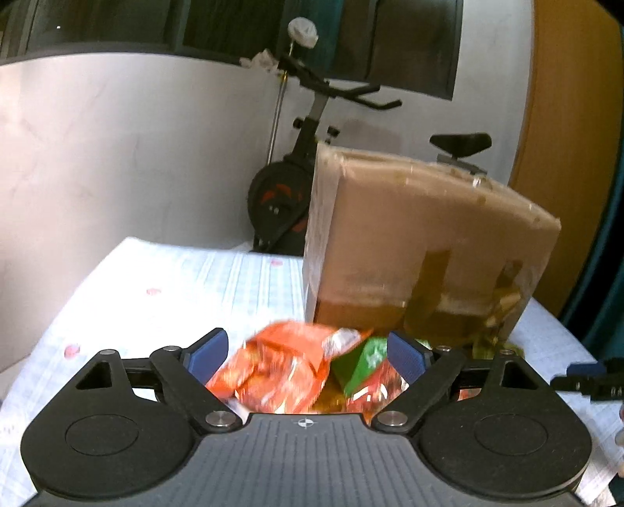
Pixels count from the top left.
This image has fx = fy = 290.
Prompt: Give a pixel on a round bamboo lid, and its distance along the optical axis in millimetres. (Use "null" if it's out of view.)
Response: null

Prompt: Point to a cloth-covered table, then give the depth in millimetres. (Use "null" if it's out of view.)
Response: (164, 288), 406 mm

Prompt: Where in the image do you see a tall cardboard box, and how far from the camera (in millimetres)? (Use "null" if it's out of view.)
Response: (421, 241), 229 mm

Prompt: Where in the image do you see a crinkled orange packet, and how far from the camera (in millimetres)? (Use "null" if it's out of view.)
Response: (281, 367), 271 mm

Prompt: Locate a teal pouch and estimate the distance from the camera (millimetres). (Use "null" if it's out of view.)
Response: null

Prompt: Roughly how much farther back than pixel (357, 185) is pixel (372, 401) in millimetres? A rough figure will do. Tell me briefly.
Response: I'd say 36 mm.

